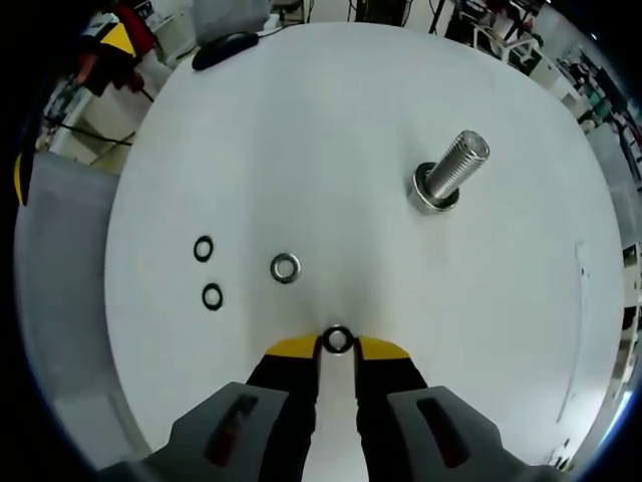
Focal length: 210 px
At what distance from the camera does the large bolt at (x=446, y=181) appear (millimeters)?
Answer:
105 mm
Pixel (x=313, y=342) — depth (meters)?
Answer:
0.097 m
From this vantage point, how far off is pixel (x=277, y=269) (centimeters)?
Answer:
13.3 cm
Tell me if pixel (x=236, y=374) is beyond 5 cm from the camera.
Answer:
yes
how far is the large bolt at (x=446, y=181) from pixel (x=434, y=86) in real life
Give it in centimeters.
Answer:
17.6 cm
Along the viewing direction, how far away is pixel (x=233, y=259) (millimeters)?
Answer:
135 mm
